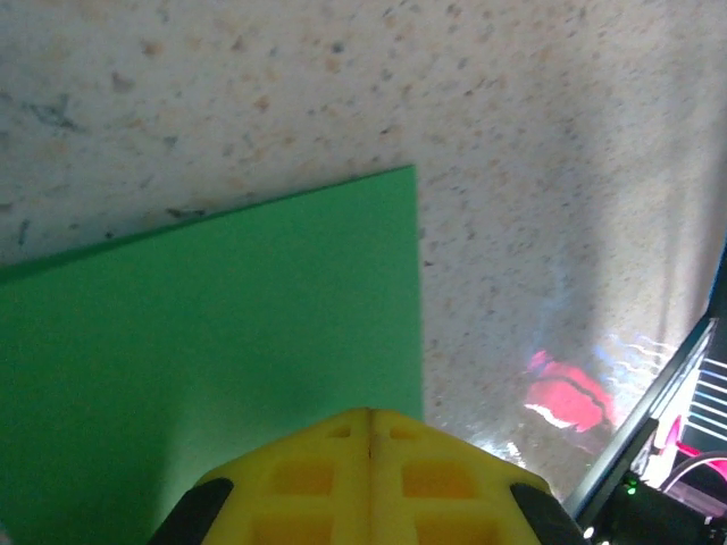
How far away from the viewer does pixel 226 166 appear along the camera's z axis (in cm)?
8.1

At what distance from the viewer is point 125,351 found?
0.07 metres

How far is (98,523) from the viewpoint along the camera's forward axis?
0.254 feet

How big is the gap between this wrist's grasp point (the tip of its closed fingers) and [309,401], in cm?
2.0

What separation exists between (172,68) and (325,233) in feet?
0.14

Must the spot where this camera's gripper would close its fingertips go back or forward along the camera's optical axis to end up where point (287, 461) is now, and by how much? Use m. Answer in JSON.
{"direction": "back", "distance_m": 0.022}

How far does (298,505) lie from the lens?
0.06m

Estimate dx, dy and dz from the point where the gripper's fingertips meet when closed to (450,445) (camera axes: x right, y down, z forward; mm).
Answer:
(13, -5, -19)

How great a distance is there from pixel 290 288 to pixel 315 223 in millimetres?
15

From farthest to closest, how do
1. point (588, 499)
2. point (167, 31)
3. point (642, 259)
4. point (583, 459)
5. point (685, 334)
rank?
point (685, 334), point (588, 499), point (583, 459), point (642, 259), point (167, 31)

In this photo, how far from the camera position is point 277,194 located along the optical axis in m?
0.09

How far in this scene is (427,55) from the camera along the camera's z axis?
0.11 meters

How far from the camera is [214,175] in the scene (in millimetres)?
80

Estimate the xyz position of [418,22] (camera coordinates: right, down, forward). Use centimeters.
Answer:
(1.3, -5.8, 10.2)

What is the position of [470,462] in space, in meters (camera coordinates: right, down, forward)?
(0.017, 0.030, 0.069)

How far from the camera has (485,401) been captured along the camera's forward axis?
179mm

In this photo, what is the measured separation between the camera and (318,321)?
4.02 inches

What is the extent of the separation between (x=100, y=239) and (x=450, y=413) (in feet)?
0.43

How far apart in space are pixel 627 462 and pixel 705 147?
267 millimetres

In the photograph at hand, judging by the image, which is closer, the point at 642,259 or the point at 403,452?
the point at 403,452

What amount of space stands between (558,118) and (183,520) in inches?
6.43

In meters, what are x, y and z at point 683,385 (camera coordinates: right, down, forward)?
(0.381, 0.135, 0.521)

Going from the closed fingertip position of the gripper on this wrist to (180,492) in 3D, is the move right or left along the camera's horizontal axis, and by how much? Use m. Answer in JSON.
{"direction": "left", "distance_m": 0.038}

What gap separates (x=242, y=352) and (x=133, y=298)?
0.03m

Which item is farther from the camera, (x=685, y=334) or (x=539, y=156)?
(x=685, y=334)

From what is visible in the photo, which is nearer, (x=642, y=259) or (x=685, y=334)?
(x=642, y=259)

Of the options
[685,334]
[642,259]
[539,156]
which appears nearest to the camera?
[539,156]
